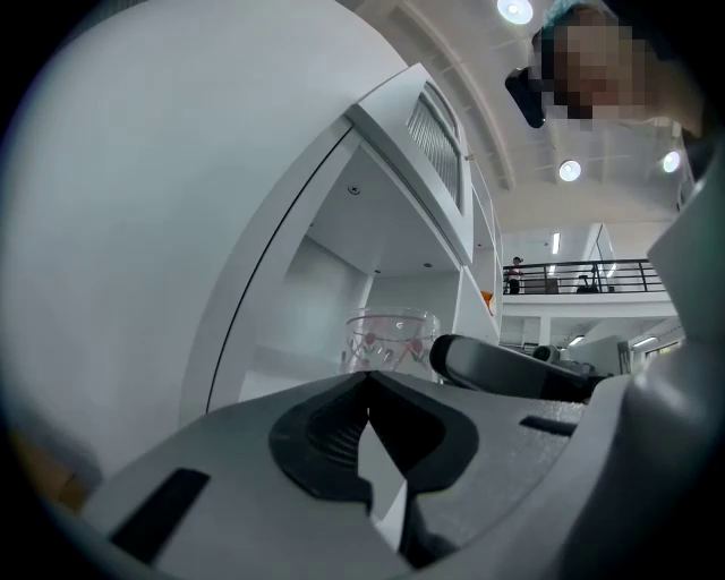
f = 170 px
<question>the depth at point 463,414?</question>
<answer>Approx. 2.1 in</answer>
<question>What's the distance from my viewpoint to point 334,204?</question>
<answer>Approx. 8.8 in</answer>
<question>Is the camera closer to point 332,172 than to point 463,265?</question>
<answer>Yep</answer>
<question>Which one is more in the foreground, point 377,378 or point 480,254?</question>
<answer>Point 377,378</answer>
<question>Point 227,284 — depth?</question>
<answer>Approx. 2.9 in</answer>
